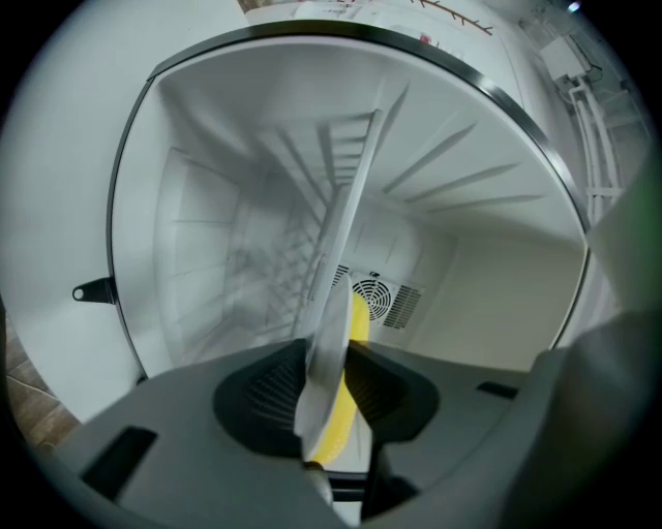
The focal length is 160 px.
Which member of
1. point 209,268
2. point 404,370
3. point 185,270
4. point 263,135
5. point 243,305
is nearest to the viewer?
point 404,370

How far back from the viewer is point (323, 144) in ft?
0.41

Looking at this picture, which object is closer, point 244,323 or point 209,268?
point 209,268

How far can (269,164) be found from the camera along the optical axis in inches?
8.64

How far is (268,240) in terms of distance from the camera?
265 mm

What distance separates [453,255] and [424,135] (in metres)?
0.25

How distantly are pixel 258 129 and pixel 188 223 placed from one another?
12.6cm

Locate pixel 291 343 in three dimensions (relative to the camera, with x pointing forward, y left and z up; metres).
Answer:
(0.093, 0.025, -0.051)

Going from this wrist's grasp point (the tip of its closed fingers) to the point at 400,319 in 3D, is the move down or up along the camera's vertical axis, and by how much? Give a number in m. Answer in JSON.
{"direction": "down", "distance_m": 0.055}

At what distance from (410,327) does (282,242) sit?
298 millimetres

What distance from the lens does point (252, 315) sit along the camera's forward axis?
0.30 m

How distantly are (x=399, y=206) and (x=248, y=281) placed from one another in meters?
0.31

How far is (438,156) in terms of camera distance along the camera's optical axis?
88mm

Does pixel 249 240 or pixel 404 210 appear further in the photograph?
pixel 249 240

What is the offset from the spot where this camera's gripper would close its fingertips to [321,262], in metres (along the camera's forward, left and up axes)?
(0.158, 0.024, 0.057)

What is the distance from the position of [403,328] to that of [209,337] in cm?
37.2

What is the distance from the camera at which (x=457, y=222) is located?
0.19m

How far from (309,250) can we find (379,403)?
0.765ft

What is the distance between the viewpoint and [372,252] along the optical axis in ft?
0.86

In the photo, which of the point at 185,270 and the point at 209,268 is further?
the point at 209,268

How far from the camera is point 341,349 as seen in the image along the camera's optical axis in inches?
3.55

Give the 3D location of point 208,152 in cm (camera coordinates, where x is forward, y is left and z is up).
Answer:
(12.0, 13.1, 12.1)

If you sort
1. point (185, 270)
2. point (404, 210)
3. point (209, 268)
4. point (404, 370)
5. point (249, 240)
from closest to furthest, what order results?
point (404, 370), point (185, 270), point (209, 268), point (404, 210), point (249, 240)

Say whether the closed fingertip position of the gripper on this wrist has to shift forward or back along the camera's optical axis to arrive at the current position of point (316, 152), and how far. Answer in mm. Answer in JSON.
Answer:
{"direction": "forward", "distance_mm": 37}

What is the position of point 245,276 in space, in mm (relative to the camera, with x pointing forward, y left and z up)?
(281, 165, -22)

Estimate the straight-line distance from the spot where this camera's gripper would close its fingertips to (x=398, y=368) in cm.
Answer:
5.7

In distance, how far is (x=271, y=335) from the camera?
0.31 m
